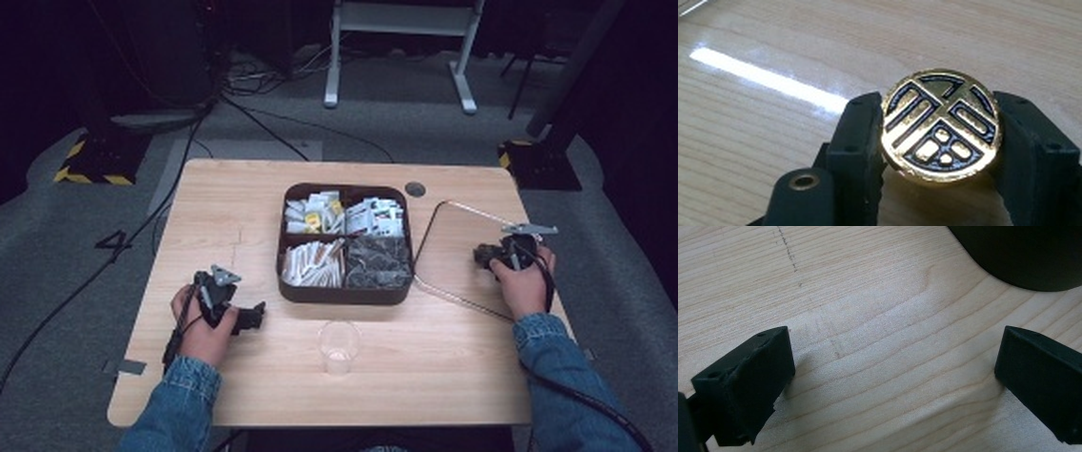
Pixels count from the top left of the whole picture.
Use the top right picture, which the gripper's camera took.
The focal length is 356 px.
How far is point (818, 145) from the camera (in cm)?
12.2
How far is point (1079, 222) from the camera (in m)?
0.066
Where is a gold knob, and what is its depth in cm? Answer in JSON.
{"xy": [941, 125], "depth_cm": 8.6}
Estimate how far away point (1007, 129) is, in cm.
8.4
